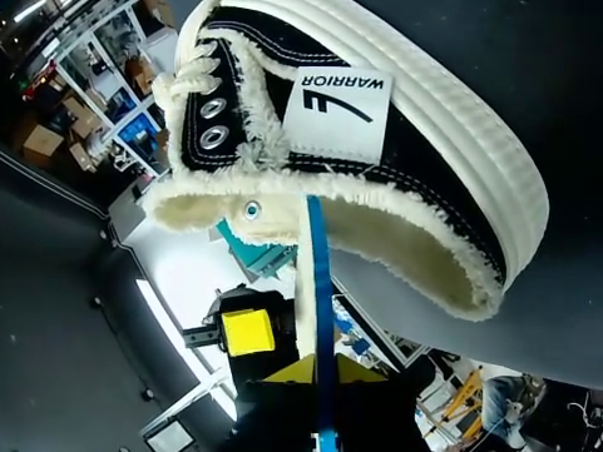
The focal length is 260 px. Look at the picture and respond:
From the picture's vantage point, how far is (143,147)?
2.294 meters

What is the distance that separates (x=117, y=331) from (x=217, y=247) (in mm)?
1556

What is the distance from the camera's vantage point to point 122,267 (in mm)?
2547

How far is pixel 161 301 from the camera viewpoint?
2707mm

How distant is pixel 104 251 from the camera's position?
2.483m

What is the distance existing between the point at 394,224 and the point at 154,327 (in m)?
2.979

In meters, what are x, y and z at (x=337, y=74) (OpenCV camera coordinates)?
(0.012, -0.055, 0.083)

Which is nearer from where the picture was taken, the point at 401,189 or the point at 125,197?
the point at 401,189

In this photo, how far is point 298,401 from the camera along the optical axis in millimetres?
65

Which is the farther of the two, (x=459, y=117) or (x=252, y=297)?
(x=252, y=297)

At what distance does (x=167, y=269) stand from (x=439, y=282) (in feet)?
10.592

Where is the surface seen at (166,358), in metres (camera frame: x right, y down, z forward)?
(-1.459, 1.342, 2.252)

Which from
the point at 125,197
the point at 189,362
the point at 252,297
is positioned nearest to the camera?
the point at 252,297

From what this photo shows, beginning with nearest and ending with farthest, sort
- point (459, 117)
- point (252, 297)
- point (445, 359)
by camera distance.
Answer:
point (459, 117) < point (252, 297) < point (445, 359)

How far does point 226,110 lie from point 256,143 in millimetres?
25

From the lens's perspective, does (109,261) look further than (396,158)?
Yes

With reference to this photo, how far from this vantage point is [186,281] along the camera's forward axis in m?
2.825

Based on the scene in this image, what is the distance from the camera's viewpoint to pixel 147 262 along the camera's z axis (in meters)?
2.812

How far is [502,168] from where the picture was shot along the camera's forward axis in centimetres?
6.8

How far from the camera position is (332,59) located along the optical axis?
0.276 feet

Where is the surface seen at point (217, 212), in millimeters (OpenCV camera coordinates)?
(-45, -8, 138)

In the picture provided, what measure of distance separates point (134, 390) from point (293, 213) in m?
2.775

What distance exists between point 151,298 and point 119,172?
5.015 ft
